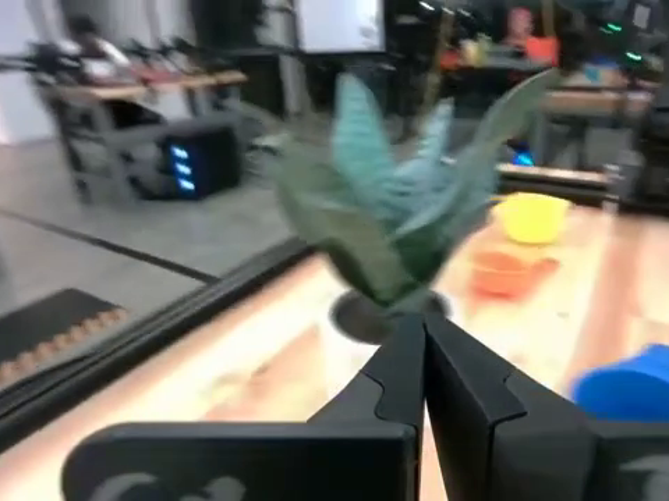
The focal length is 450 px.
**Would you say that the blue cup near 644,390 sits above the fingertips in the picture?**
no

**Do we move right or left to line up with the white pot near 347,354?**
left

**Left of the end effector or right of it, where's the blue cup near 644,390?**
right

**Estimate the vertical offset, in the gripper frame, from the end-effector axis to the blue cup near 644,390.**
down: 12.4 cm

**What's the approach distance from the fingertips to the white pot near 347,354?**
around 15.5 cm

